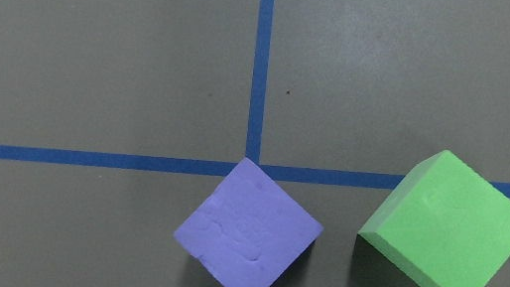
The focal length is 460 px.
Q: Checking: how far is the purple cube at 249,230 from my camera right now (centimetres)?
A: Somewhere near 24.9 centimetres.
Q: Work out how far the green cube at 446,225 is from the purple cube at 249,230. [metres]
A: Close to 0.104 metres.
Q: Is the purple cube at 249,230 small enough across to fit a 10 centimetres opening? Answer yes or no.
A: yes
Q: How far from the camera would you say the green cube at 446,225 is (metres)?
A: Its depth is about 0.241 metres.
